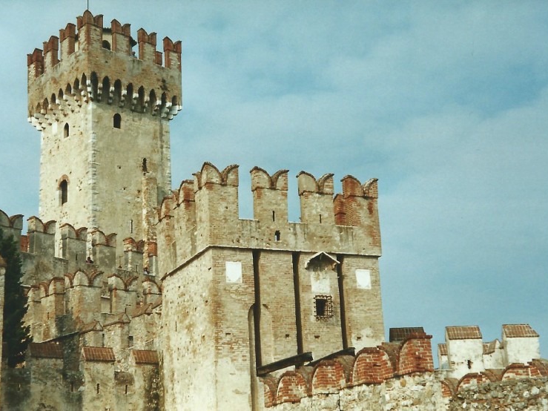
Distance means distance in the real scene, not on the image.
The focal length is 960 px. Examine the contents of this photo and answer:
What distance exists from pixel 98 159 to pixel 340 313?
23.5m

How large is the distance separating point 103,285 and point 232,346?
1342cm

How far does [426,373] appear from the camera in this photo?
1556 centimetres

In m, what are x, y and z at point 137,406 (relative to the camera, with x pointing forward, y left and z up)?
(24.42, 3.49, -5.12)

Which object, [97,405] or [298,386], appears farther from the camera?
[97,405]

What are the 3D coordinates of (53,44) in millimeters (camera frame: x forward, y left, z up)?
(47920, 11044, 8087)

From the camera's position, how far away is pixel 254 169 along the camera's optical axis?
23406 millimetres

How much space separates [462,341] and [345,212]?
490cm

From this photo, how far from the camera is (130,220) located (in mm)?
44396

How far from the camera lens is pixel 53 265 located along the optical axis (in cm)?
3639

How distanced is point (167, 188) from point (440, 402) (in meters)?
32.4

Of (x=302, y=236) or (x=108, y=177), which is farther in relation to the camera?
(x=108, y=177)

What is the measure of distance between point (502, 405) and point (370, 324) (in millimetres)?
9976

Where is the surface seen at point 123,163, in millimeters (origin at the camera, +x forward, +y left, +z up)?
(45177, 7115, 1980)

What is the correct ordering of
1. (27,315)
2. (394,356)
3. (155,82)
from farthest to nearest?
(155,82), (27,315), (394,356)

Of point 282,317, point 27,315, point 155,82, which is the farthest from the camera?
point 155,82

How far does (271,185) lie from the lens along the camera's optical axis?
23.5 metres

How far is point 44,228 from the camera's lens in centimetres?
3692

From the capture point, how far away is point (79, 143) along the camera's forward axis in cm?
4514

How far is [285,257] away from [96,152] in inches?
914

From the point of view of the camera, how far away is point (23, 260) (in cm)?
3524

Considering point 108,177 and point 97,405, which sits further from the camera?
point 108,177

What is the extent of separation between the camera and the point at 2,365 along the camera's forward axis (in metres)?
23.3
